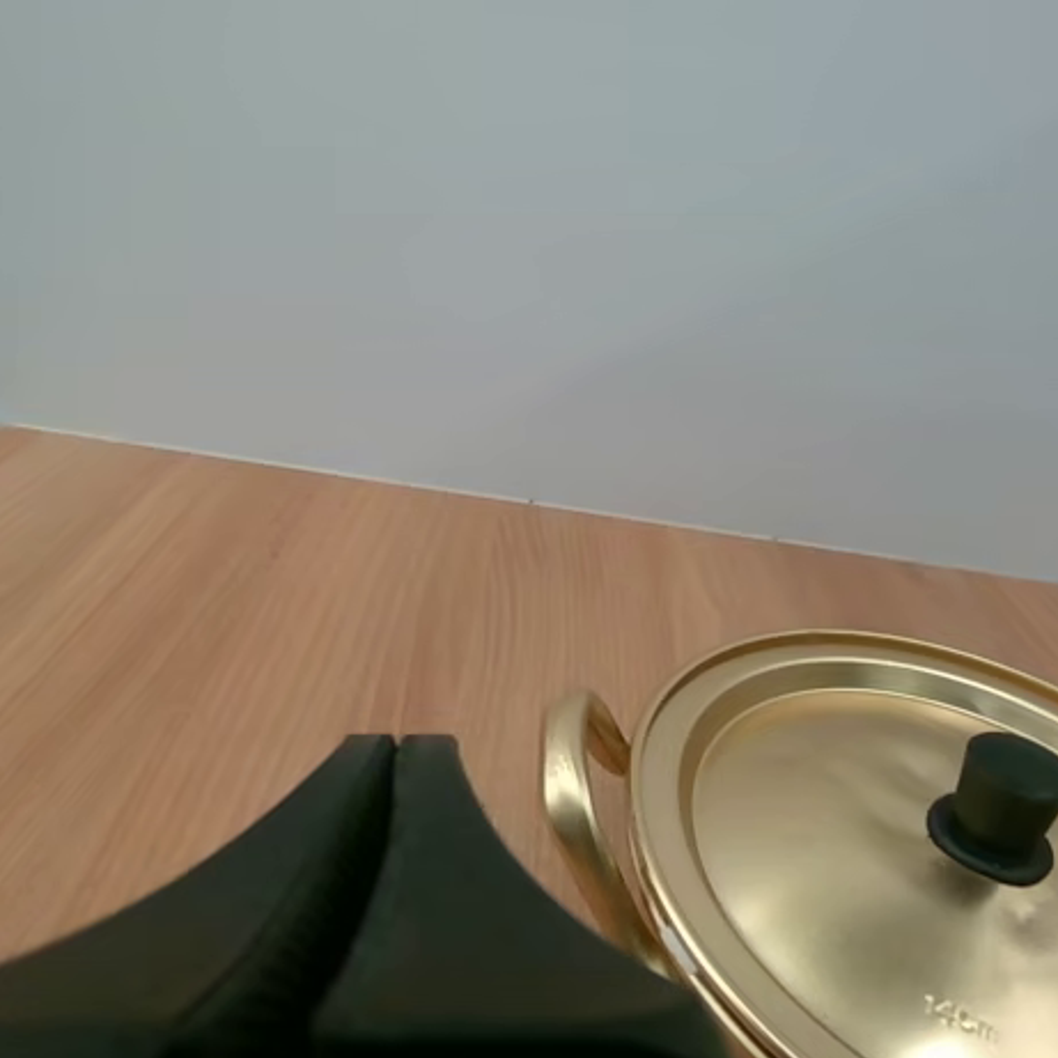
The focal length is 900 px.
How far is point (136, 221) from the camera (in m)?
0.436
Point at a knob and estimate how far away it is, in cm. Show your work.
Position in the image: (1015, 786)
Edge pixels: (974, 871), (1038, 743)
Size in pixels = sqrt((1038 - 974)^2 + (871 - 743)^2) = 143 px
Physical size: about 3.2 cm
Distance = focal length * physical size / size in pixels = 900 * 3.2 / 143 = 20.1 cm
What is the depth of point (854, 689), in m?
0.271
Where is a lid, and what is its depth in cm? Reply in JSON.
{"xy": [923, 907], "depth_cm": 19.2}
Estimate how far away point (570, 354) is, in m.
0.453
